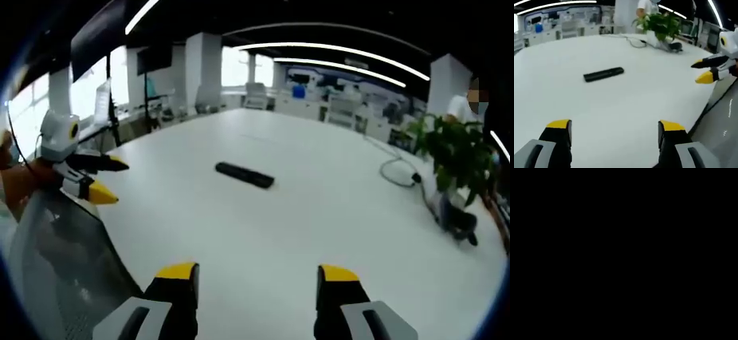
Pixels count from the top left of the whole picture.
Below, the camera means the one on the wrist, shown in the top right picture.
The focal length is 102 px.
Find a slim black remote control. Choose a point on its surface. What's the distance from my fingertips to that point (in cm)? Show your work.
Where the fingertips would meet: pixel (614, 109), depth: about 12.4 cm
Slim black remote control: pixel (603, 74), depth: about 35.7 cm
Ahead = object depth - fingertip depth = 35.7 - 12.4 = 23.3 cm
Right of the fingertips: about -4.1 cm
Down from the fingertips: about -3.6 cm
Total distance = sqrt(ahead^2 + right^2 + down^2) = sqrt(23.3^2 + (-4.1)^2 + (-3.6)^2) = 23.9 cm
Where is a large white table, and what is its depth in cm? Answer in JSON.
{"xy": [553, 95], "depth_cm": 25.2}
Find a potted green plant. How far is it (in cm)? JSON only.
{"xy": [661, 25], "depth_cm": 63.0}
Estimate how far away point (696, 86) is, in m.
0.32
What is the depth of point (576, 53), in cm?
56.8
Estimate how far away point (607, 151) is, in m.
0.14
